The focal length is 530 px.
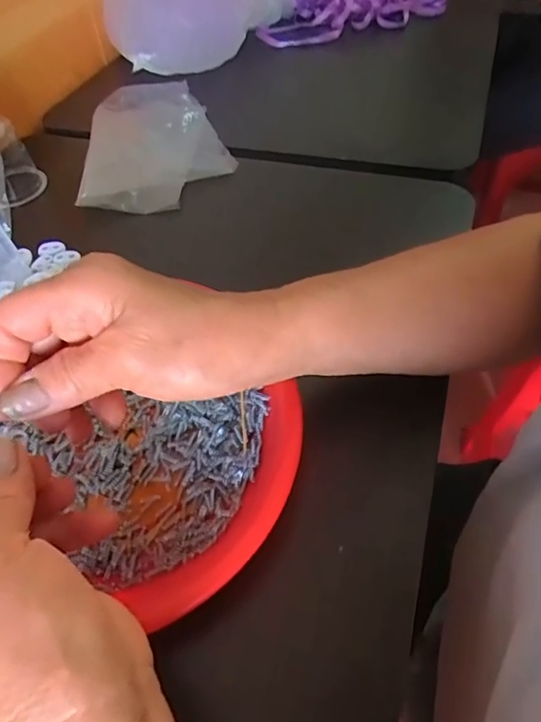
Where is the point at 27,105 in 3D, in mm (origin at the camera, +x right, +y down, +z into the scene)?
(-281, -296, 588)

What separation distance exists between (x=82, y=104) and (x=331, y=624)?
1.996 feet

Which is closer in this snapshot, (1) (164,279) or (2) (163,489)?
(1) (164,279)

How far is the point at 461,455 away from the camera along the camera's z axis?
1075 mm

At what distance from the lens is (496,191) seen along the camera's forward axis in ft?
4.015

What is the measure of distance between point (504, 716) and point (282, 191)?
17.46 inches

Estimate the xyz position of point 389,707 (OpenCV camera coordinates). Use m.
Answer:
(0.075, 0.218, 0.352)

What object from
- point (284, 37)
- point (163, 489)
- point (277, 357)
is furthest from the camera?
point (284, 37)

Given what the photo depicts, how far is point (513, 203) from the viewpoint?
1.556m

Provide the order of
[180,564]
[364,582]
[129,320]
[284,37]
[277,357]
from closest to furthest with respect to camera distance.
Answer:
[129,320] → [277,357] → [180,564] → [364,582] → [284,37]

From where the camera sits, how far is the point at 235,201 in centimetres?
54.0

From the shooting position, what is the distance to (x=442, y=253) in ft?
1.042

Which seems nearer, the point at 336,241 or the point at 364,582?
the point at 364,582

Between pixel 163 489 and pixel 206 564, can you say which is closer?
pixel 206 564

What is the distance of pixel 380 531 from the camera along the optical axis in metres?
0.369

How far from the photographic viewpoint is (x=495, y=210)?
1.289 m

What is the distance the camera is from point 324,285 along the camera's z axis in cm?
27.2

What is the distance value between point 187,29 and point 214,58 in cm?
4.8

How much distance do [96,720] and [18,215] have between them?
48.6cm

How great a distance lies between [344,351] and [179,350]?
0.092m

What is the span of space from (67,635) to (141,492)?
0.432 ft

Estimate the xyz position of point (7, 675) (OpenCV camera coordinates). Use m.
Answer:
(-0.077, 0.091, 0.159)

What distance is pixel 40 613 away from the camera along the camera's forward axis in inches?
6.54
